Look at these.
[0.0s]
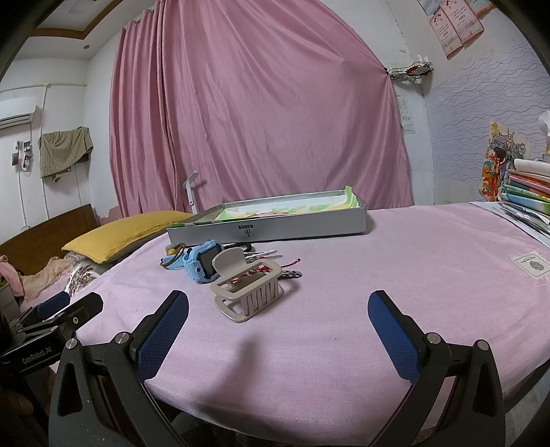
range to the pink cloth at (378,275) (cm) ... 17.9
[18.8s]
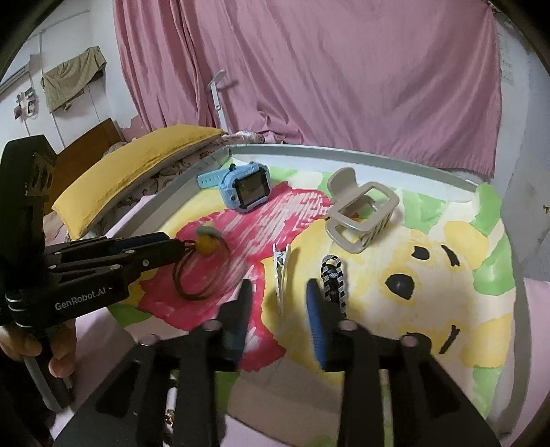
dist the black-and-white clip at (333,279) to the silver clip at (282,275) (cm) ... 3.8
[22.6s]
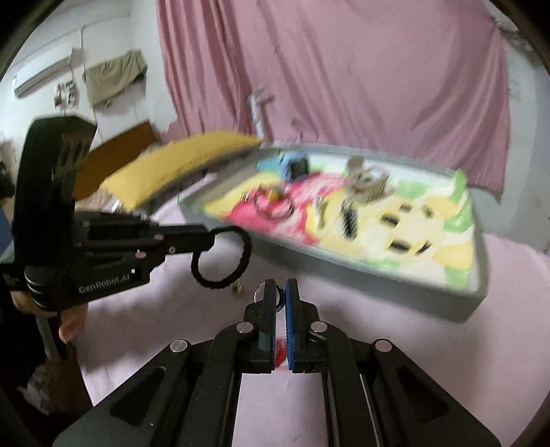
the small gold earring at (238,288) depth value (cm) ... 18.8
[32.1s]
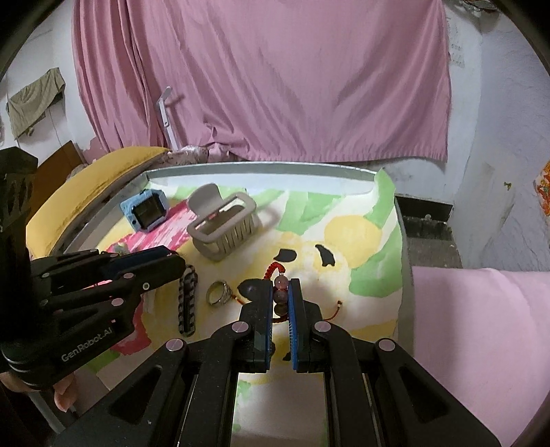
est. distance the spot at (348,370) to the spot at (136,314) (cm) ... 16.8
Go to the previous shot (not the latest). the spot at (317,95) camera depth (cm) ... 101.3
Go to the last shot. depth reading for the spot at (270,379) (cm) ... 10.2
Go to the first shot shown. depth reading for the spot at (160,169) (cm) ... 147.1
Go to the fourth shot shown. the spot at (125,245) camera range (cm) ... 18.6
